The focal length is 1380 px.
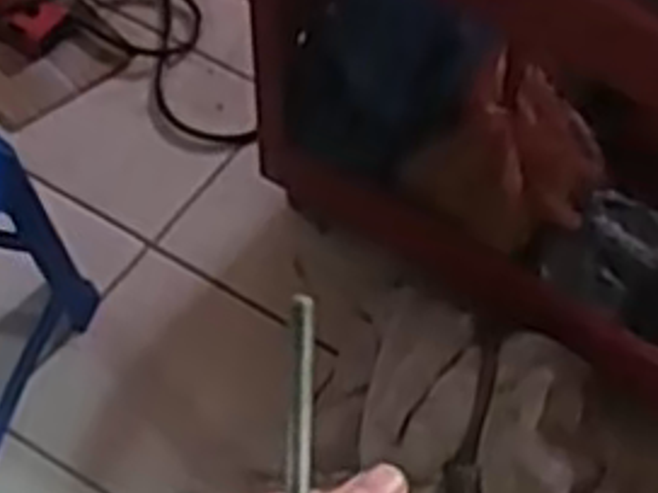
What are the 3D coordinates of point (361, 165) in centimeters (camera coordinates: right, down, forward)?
(2.6, -6.4, 109.2)

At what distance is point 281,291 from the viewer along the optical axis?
1181 millimetres

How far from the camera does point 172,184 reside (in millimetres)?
1245

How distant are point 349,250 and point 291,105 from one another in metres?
0.165

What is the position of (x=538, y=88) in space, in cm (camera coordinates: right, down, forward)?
(17.1, -12.9, 111.6)

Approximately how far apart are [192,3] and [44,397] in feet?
1.558

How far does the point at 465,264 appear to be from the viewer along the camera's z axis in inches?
43.36

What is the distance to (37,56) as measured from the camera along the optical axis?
4.357 ft

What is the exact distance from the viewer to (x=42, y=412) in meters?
1.088

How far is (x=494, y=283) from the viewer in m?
1.092

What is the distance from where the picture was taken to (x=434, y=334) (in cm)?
104.2

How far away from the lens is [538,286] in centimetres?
106.7

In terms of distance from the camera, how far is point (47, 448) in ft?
3.513

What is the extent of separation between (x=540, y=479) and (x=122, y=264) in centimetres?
41.6

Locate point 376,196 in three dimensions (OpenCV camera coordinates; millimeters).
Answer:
(38, -40, 1109)
